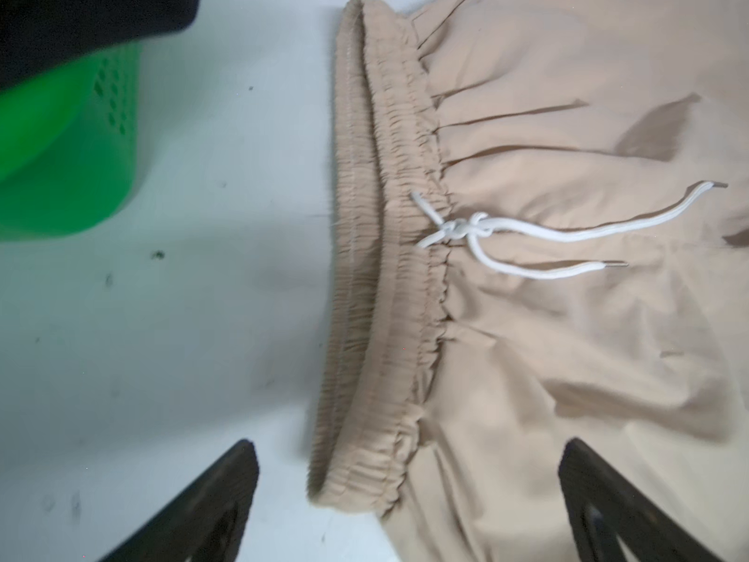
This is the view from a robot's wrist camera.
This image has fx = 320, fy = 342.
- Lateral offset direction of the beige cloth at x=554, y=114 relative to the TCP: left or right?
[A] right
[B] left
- [A]
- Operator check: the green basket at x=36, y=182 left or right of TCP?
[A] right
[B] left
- [B]
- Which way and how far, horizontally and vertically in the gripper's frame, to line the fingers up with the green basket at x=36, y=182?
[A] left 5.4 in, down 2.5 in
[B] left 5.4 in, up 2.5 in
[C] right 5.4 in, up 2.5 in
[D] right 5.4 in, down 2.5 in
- [B]
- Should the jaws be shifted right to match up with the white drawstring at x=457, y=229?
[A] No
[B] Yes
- [B]
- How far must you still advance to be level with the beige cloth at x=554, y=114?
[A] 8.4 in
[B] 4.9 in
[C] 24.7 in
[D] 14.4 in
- [A]
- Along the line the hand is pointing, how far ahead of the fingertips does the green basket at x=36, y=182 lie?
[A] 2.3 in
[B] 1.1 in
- [A]
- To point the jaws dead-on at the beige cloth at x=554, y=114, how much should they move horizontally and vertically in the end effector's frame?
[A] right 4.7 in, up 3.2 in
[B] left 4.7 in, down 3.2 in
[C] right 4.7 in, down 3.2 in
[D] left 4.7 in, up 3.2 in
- [A]
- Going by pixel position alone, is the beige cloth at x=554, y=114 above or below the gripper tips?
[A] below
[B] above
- [B]
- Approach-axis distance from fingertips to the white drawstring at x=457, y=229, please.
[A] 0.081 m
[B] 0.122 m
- [B]
